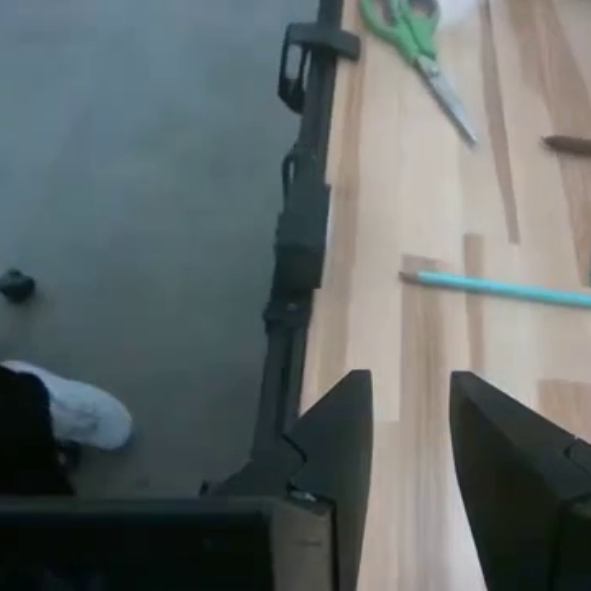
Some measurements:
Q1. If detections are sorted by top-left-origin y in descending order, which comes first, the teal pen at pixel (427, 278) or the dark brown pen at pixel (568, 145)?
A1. the teal pen

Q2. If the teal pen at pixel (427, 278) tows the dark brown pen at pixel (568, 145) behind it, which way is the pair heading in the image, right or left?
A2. left

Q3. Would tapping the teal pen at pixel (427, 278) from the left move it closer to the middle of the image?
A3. no

